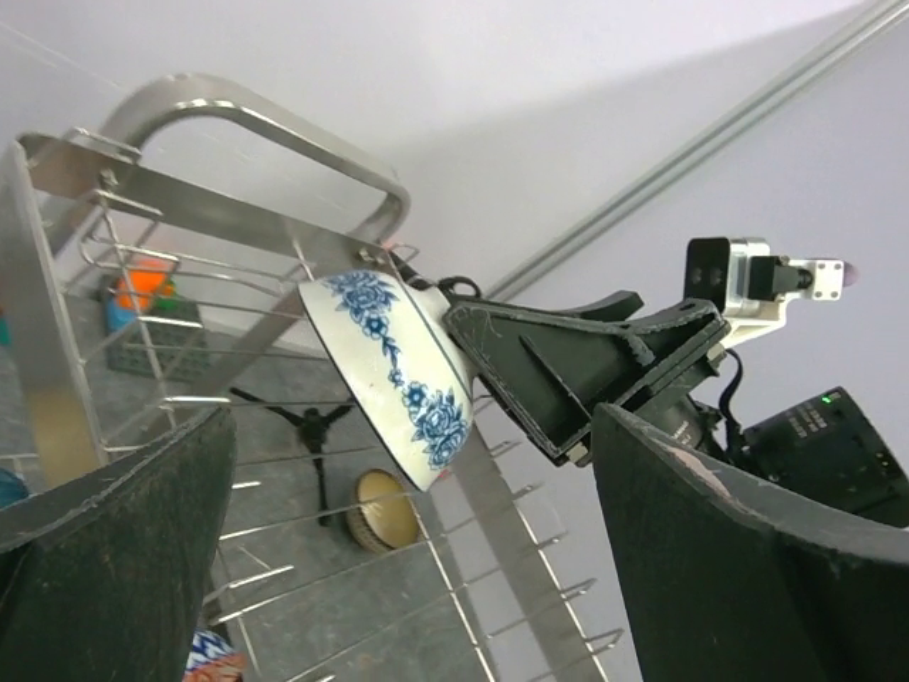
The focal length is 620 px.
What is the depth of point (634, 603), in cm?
11.9
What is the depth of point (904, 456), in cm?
68.7
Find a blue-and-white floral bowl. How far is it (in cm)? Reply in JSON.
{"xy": [402, 365], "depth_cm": 25.5}
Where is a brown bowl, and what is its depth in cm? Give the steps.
Location: (381, 522)
Edge pixels: (365, 472), (391, 550)
Size in pixels = √((391 - 365)² + (550 - 472)²) = 82 px
Real size ≈ 10.3 cm
Depth = focal length × real size / size in pixels = 620 × 10.3 / 82 = 77.9 cm
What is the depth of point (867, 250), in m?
0.747
